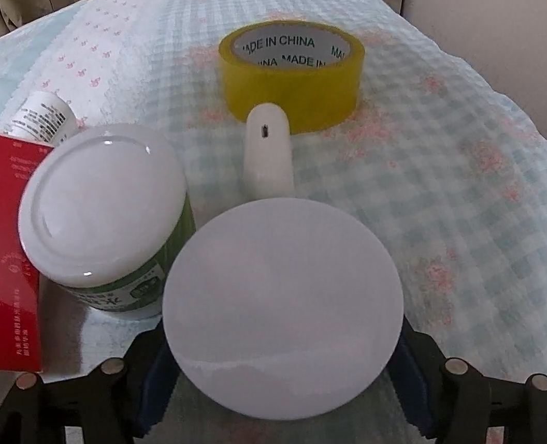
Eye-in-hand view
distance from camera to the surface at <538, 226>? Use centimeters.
roughly 13.5 cm
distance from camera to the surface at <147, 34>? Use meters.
roughly 0.286 m
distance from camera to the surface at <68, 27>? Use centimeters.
roughly 33.3 cm
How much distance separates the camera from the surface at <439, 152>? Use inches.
roughly 6.6 in
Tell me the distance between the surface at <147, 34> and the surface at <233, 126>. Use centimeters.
roughly 21.6 cm
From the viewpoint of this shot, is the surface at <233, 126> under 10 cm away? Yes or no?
no
